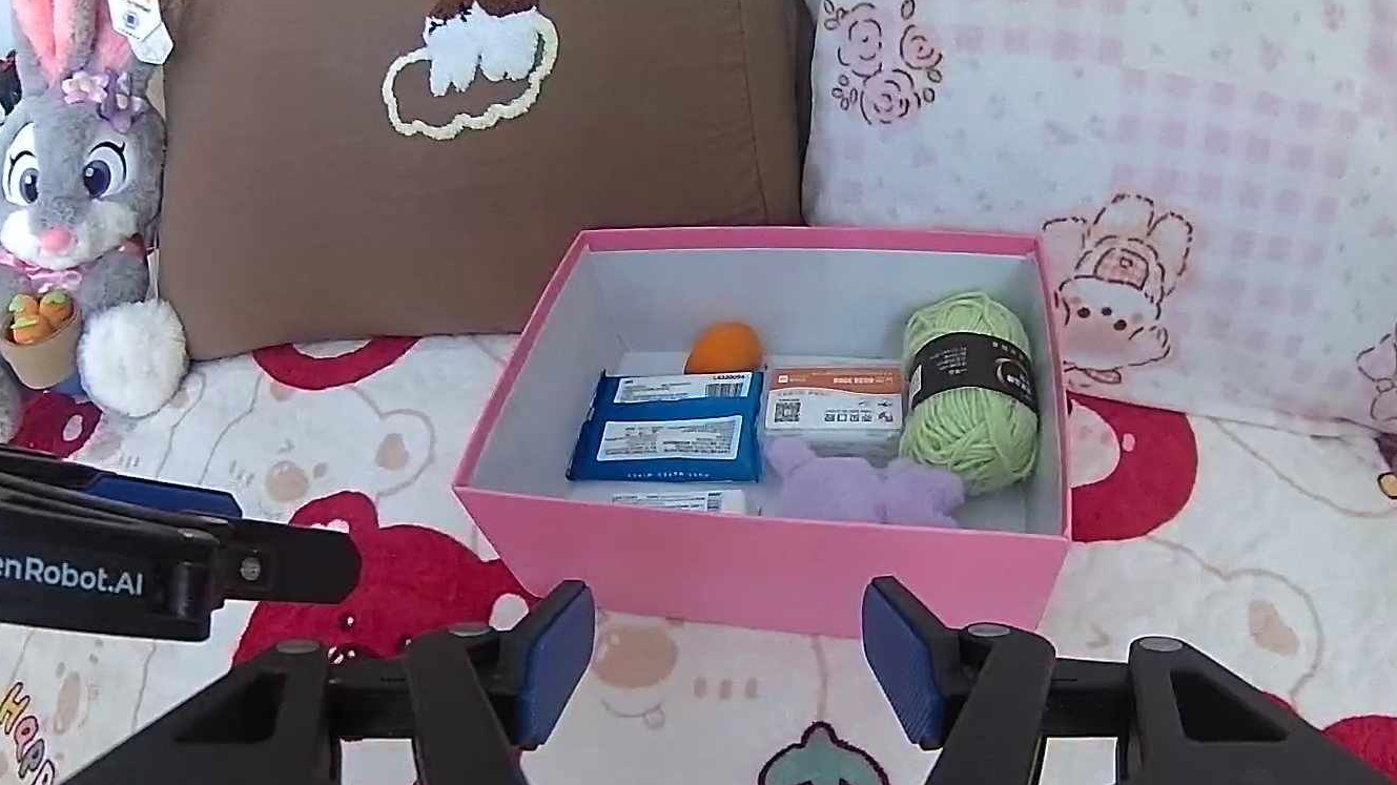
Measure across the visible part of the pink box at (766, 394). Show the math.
Actual size ≈ 23.3 cm
Edges: (757, 628), (773, 225)
Size in pixels = √((773 − 757)² + (628 − 225)²) = 403 px
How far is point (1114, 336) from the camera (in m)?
0.435
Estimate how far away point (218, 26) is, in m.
0.535
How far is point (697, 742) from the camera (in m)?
0.370
